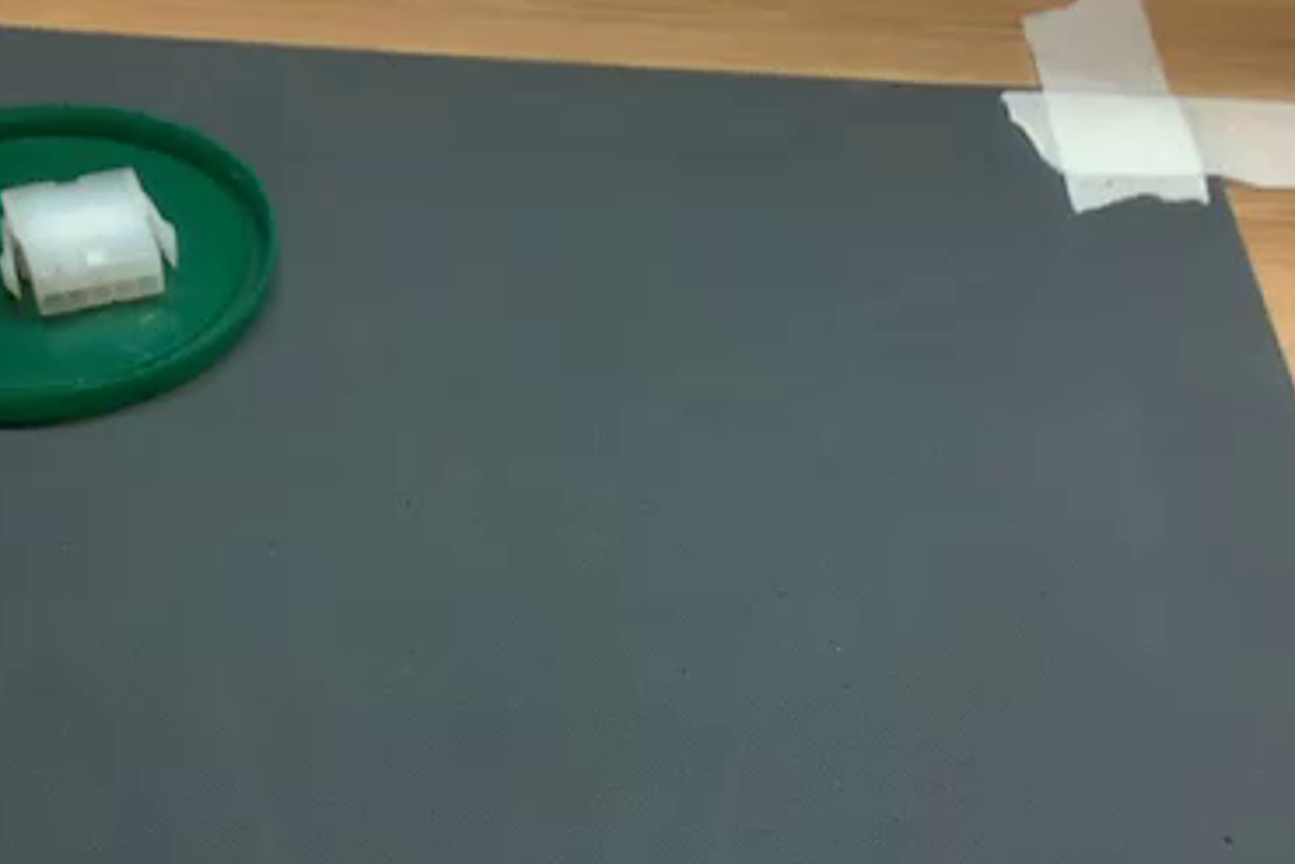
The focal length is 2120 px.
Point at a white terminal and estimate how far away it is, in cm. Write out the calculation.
Pixel: (85, 239)
Endpoints: (74, 179), (97, 307)
Apparent size = √((97 - 74)² + (307 - 179)²) = 130 px
Actual size ≈ 2.5 cm
Depth = focal length · actual size / apparent size = 2120 · 2.5 / 130 = 40.8 cm
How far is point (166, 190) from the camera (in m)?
0.422
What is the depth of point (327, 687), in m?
0.337
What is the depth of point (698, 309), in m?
0.414
